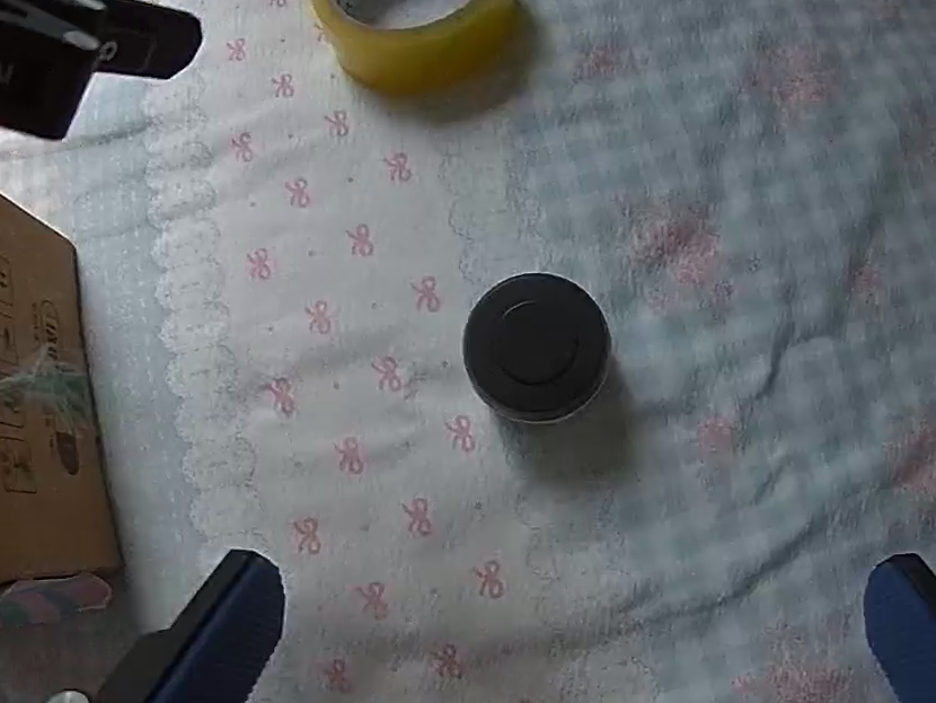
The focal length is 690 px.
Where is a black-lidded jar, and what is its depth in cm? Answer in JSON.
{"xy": [539, 337], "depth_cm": 24.6}
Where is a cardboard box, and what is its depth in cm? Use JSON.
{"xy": [6, 271], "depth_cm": 21.9}
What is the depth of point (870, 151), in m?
0.306
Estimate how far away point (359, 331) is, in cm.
28.7
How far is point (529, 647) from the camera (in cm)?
26.2
